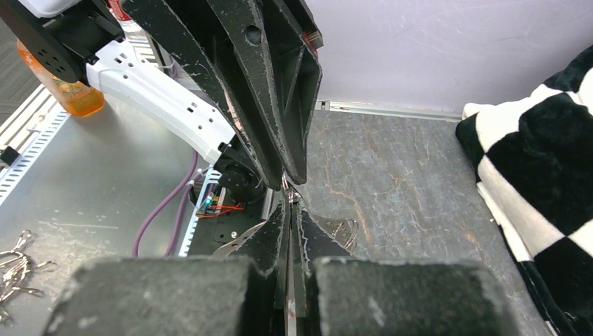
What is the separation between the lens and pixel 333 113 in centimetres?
65.6

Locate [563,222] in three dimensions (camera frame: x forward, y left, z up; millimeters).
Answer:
(399, -357, -72)

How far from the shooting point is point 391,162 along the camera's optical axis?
58.0cm

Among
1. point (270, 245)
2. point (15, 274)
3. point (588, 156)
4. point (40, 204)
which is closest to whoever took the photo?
point (270, 245)

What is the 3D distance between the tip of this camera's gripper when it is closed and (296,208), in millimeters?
25

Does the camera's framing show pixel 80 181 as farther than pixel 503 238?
Yes

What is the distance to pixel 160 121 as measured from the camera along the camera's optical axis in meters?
0.409

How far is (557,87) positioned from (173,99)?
1.832ft

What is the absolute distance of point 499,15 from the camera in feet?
1.759

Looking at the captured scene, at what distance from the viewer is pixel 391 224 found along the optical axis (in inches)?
19.91

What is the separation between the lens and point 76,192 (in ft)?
1.753

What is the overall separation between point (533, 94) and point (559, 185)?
6.10 inches

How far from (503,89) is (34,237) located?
36.82 inches

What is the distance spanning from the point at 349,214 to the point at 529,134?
28.9cm

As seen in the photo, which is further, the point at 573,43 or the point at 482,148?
the point at 573,43

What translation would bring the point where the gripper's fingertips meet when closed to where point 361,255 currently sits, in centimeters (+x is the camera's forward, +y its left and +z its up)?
(32.5, -10.7, -11.8)

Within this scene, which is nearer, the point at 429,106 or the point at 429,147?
the point at 429,147

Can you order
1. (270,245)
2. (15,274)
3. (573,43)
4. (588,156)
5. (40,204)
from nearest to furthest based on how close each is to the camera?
(270,245) < (588,156) < (15,274) < (40,204) < (573,43)

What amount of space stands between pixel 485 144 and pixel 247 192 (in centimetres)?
39.9

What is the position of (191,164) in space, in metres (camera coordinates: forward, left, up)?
(0.570, 0.195, 0.009)

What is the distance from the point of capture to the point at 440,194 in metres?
0.539

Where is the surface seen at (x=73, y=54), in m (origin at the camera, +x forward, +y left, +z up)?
(0.358, 0.265, 0.136)

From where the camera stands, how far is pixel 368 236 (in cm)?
49.3

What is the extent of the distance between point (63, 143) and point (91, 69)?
324mm

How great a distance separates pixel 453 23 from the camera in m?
0.557

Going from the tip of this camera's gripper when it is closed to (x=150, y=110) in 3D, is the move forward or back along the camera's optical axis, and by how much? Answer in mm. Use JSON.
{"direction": "forward", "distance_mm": 248}

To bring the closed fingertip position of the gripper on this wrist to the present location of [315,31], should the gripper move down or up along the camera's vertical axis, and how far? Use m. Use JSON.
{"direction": "up", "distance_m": 0.102}
